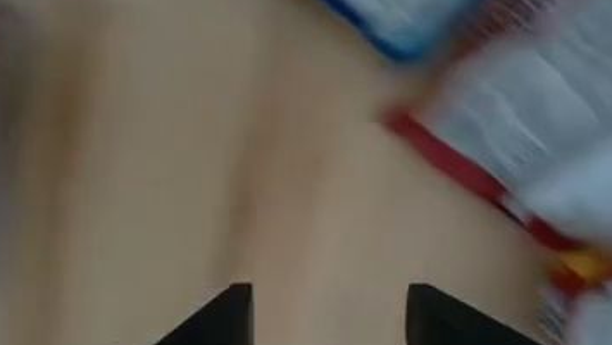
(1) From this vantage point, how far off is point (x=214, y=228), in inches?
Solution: 9.8
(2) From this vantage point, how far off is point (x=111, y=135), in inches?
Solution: 9.4
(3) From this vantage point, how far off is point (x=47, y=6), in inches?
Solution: 9.1
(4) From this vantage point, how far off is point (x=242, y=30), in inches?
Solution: 9.5
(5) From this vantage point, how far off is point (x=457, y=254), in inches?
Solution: 10.4
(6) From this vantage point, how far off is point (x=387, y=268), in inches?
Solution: 10.3
